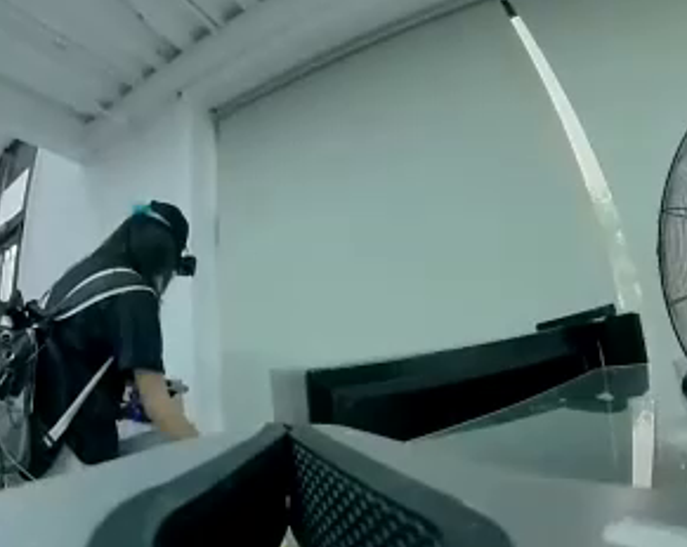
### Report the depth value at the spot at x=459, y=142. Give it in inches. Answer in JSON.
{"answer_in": 55.9}

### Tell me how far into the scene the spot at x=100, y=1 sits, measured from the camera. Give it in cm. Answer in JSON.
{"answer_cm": 126.0}

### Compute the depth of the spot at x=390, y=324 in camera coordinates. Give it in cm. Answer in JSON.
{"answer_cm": 142.6}

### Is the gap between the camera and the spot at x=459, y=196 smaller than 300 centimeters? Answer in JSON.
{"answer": true}

